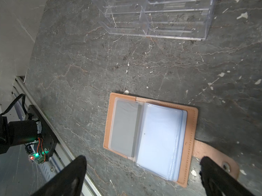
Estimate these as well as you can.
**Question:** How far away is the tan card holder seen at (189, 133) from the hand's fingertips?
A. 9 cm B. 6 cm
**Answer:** A

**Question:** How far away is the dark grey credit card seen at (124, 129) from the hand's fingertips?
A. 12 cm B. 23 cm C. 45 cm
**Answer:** A

